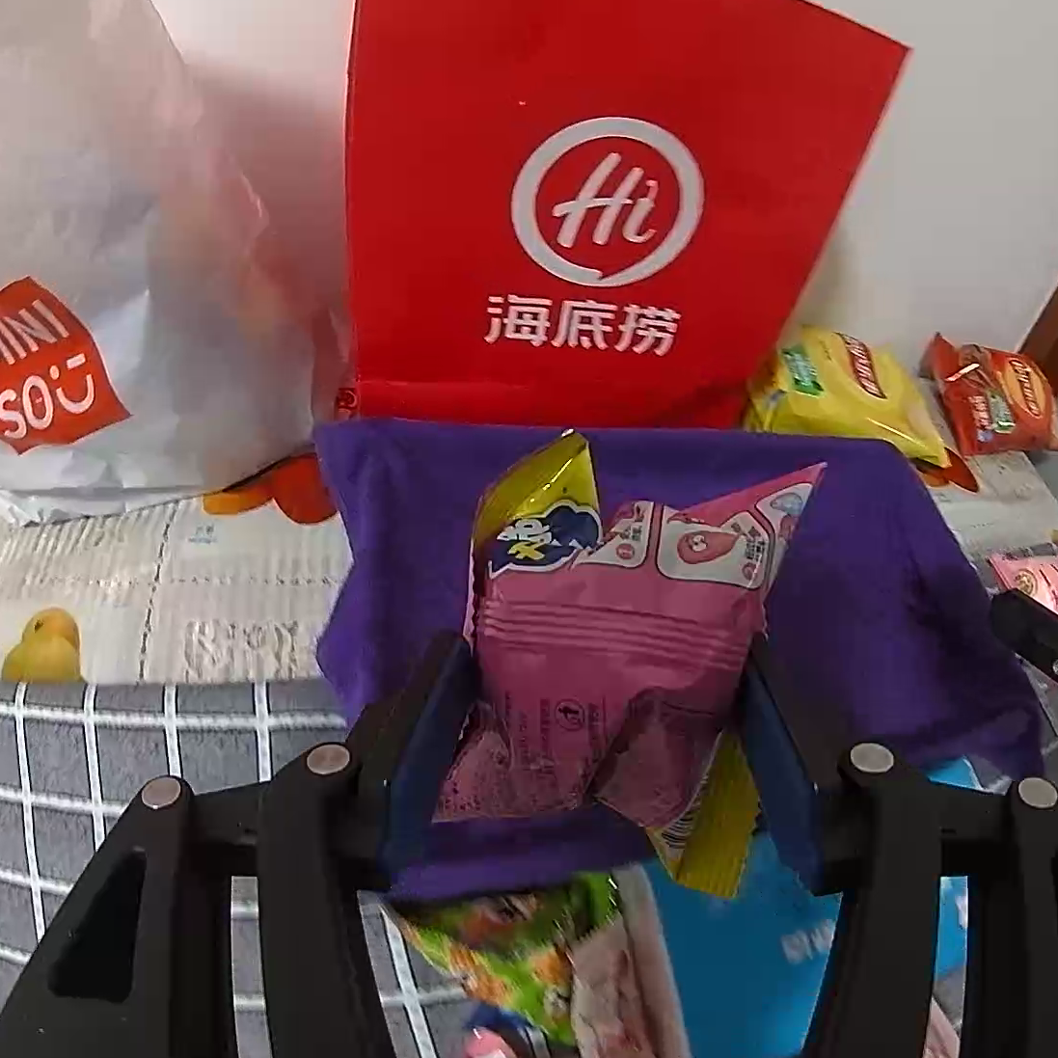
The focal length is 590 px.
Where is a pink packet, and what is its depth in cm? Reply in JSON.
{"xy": [615, 652], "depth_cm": 10.2}
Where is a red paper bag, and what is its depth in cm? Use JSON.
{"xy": [605, 151], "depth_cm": 21.6}
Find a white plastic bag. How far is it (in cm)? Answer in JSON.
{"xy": [144, 365], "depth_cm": 18.7}
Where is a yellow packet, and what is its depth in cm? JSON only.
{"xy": [825, 383], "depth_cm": 38.3}
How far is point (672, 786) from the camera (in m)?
0.10
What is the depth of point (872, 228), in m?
0.41
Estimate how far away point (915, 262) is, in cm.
44.2
